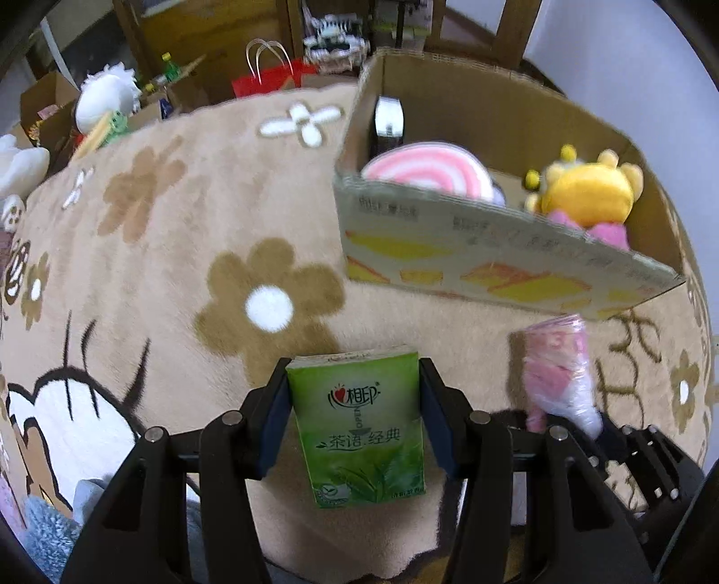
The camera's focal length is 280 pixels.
For this image, determine the depth of the red paper bag at pixel x=265, y=81. Measure in mm.
553
Please tell me the depth of the green tissue pack at pixel x=357, y=422 as seen from the camera. Measure in mm.
101
Which one is deeper in the image, the pink-and-white striped plush at pixel x=427, y=173 or pixel x=184, y=324?
pixel x=184, y=324
I need to know which of pixel x=357, y=381 and the yellow plush bear at pixel x=584, y=193 is farther from the camera.
yellow plush bear at pixel x=584, y=193
camera to the beige flower rug at pixel x=180, y=270 distance pls
Measure in mm.
201
distance from camera to pixel x=186, y=266? Measure in mm.
202
Tell me the distance from the viewpoint to the open cardboard box at pixel x=494, y=265. Measure in mm.
136
